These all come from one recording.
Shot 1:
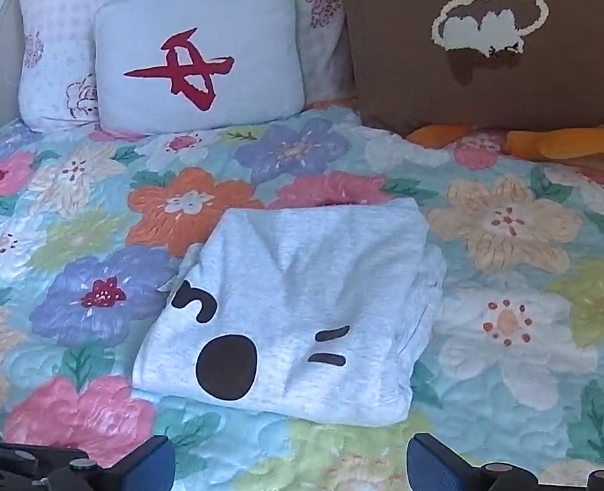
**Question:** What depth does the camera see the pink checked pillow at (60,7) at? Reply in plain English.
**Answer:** Estimated at 76.9 centimetres.

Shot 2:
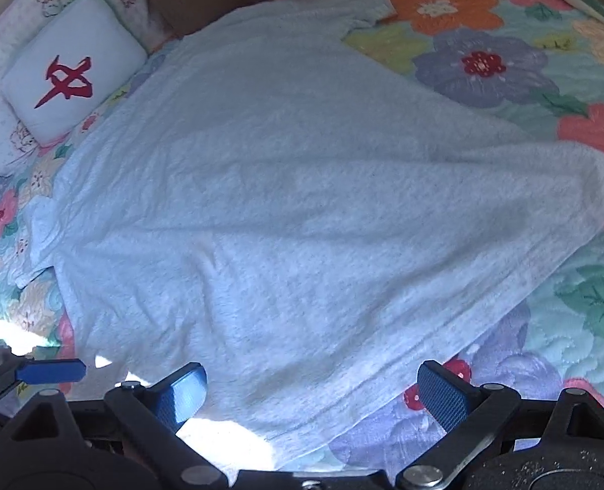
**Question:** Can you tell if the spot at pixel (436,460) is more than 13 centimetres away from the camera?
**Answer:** no

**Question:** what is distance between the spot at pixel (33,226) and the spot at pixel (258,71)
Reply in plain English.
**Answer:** approx 44.6 centimetres

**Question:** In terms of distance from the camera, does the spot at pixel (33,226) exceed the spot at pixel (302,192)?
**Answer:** yes

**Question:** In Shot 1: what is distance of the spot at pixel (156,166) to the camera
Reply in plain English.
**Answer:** That's 66.1 centimetres.

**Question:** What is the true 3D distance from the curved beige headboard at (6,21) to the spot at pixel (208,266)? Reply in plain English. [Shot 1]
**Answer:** Around 94.8 centimetres.

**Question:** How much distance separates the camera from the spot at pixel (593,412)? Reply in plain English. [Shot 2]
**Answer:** Maybe 6.3 centimetres.

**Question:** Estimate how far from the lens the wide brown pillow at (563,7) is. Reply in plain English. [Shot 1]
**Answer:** It's roughly 51.0 centimetres from the lens.

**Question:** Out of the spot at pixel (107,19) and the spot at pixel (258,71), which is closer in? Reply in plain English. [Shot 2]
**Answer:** The closer one is the spot at pixel (258,71).

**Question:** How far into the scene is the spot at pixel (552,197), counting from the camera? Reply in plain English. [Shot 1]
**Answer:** 52.6 centimetres or so.

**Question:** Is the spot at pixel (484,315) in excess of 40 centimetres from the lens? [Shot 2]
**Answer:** no

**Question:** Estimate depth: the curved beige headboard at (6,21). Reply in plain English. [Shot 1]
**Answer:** It's 90.7 centimetres away.

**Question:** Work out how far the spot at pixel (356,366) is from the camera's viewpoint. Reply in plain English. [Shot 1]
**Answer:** 29.7 centimetres from the camera.

